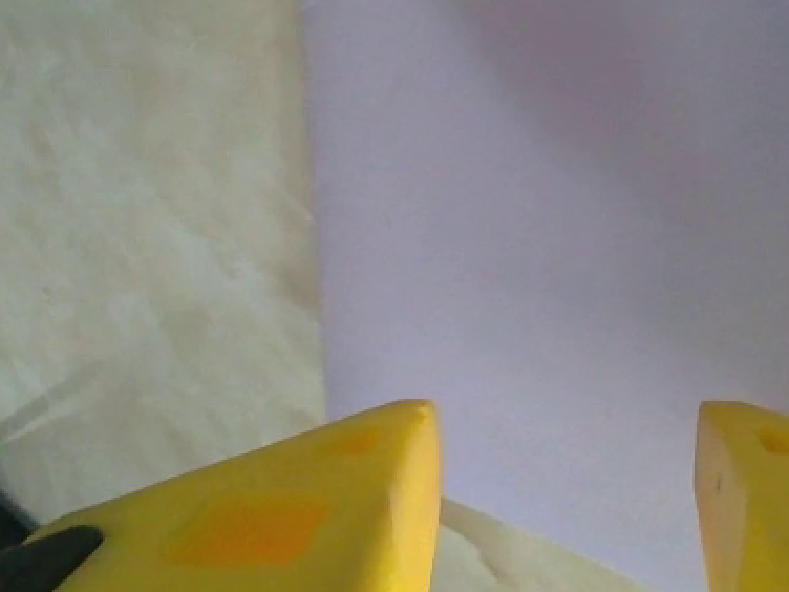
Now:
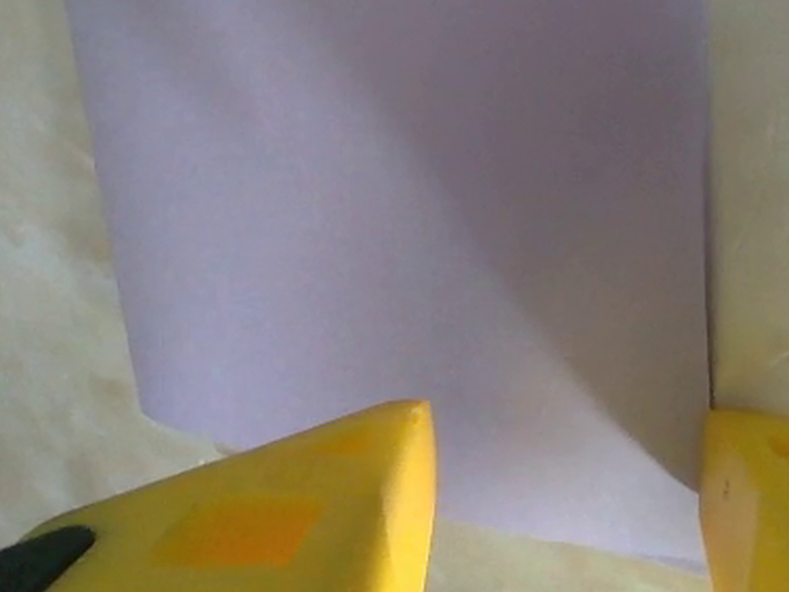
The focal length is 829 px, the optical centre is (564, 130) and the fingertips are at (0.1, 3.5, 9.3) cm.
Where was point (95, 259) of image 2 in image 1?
[302, 304]
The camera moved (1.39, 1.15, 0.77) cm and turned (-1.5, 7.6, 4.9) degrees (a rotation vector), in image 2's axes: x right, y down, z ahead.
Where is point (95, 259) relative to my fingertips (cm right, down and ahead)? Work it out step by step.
Match in image 1: (302, 304)
Lens distortion: small
Without the rotation = (302, 304) rotated by (1.5, -7.6, -4.9) degrees = (193, 317)
Disparity in x = 193 - 95 = 98 px
Pixels from centre = 193 - 564 = -371 px
Depth = (focal length * move right - pixels from centre * move ahead) / disparity = (829 * 1.39 - (-371) * 0.77) / 98 = (1152.31 - (-285.67)) / 98 = 1437.98 / 98 = 14.7 cm
Right of the camera = (x - centre x) * depth / focal length = (95 - 564) * 14.7 / 829 = -8.3 cm
Down from the camera = (y - centre y) * depth / focal length = (259 - 130) * 14.7 / 829 = 2.3 cm
Offset = (right, down, depth) - fingertips = (-8.3, 2.3, 14.7) - (0.1, 3.5, 9.3) = (-8.4, -1.2, 5.4) cm
Is that point where the fingertips would close? no
